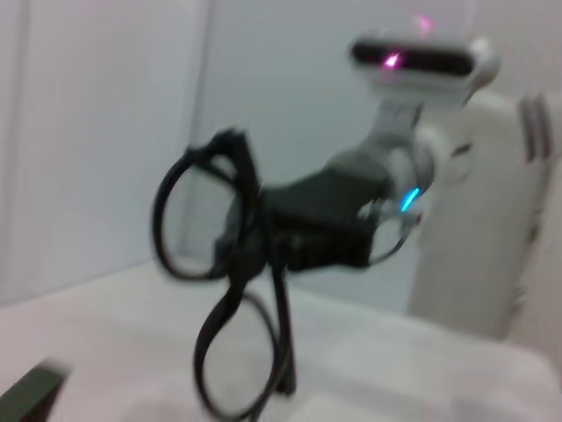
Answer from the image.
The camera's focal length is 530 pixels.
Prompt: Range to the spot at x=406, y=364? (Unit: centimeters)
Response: ~62.5 centimeters.

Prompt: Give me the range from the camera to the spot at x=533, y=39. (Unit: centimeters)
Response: ~164.2 centimeters.

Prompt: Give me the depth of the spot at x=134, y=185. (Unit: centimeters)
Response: ~75.1 centimeters.

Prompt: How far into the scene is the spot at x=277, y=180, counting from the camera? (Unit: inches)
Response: ~33.6 inches.

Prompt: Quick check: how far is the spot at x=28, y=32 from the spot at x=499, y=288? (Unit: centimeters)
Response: ~168.3 centimeters.

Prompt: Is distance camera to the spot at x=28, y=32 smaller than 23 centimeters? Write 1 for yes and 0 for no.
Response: 0

